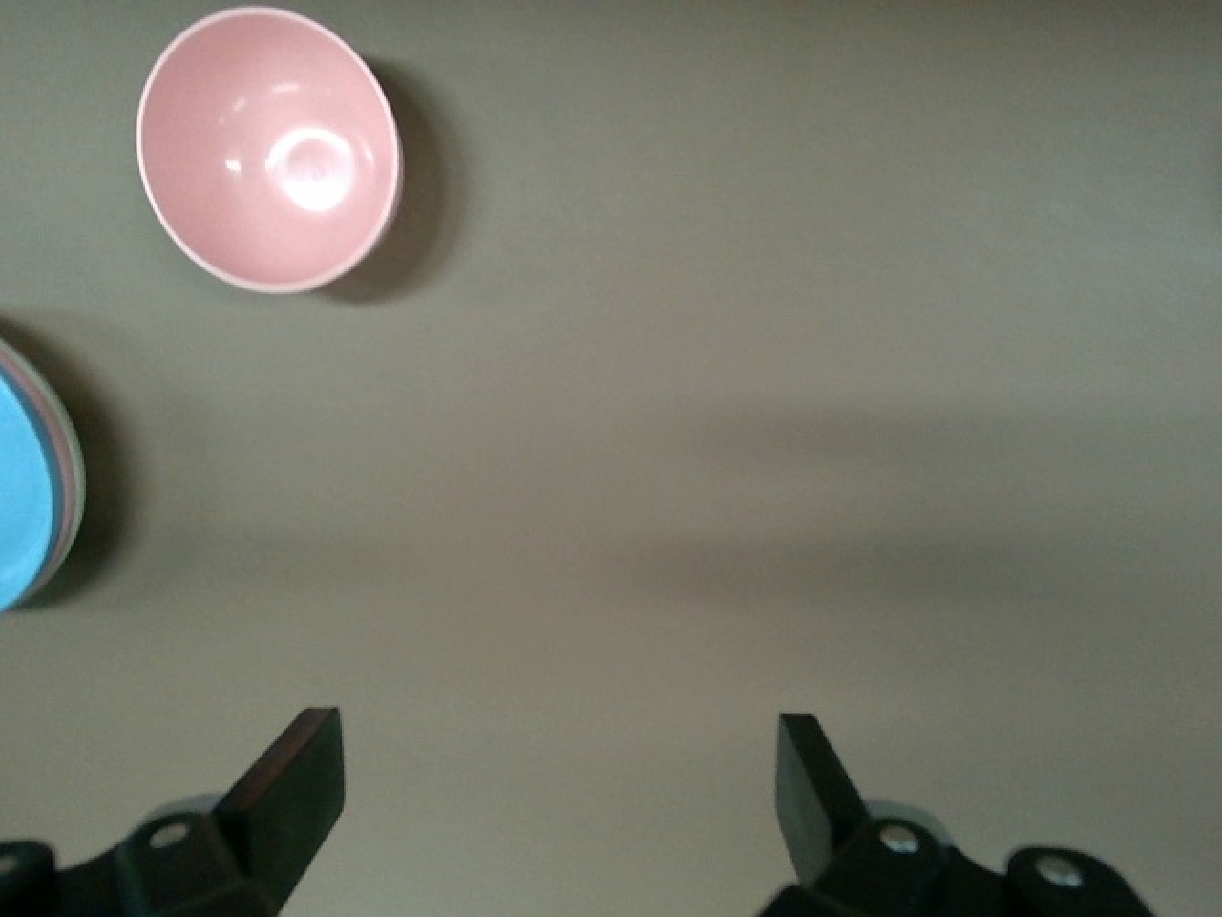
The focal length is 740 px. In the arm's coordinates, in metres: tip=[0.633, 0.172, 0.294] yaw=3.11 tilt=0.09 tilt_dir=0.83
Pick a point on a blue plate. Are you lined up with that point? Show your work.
Blue plate: at (21, 488)
Spot straight below the gripper: (620, 472)
Error right in the picture ≈ -0.362 m
Error up in the picture ≈ -0.002 m
Picture right, in the arm's axes = (cos(yaw), sin(yaw)) = (cos(3.11), sin(3.11)) = (-1.000, 0.032)
Picture up, in the arm's axes = (-sin(yaw), cos(yaw)) = (-0.032, -1.000)
Move = error right × picture right + error up × picture up = -0.362 × (-1.000, 0.032) + (-0.002) × (-0.032, -1.000) = (0.362, -0.010) m
Goal = tip + move = (0.633, 0.172) + (0.362, -0.010) = (0.995, 0.162) m
Distance to move = √(0.362² + (-0.010)²) = 0.362 m
Lined up (within 0.02 m)? 0.362 ≥ 0.02, so no
